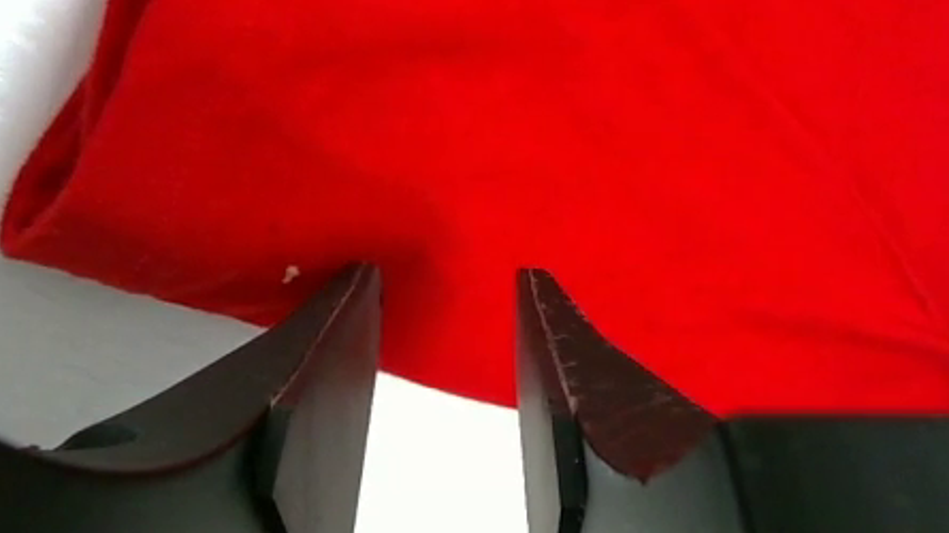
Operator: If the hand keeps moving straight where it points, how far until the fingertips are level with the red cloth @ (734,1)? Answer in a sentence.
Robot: The approach depth from the fingertips to the red cloth is about 0.087 meters.
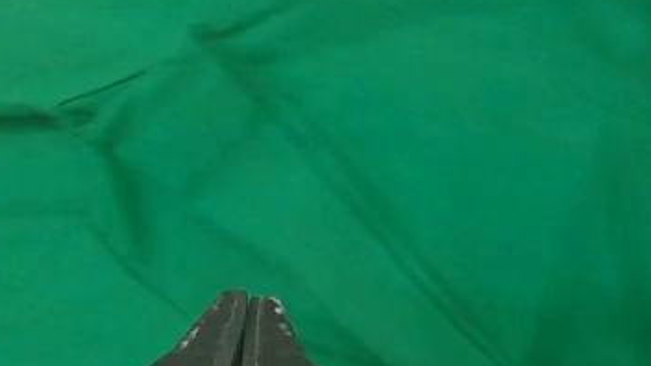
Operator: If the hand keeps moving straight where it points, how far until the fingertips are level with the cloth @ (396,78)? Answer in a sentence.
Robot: The approach depth from the fingertips to the cloth is about 0.097 meters.
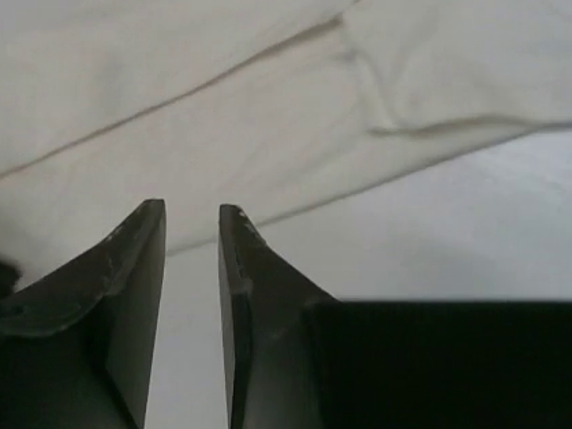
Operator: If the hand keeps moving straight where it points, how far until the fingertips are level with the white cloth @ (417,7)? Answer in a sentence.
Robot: The approach depth from the fingertips to the white cloth is about 0.201 meters.
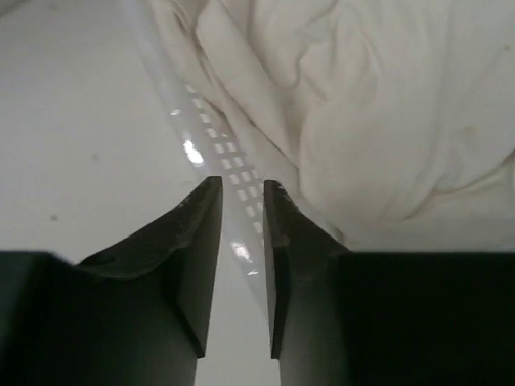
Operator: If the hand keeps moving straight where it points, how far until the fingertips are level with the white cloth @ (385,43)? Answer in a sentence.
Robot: The approach depth from the fingertips to the white cloth is about 0.122 meters.
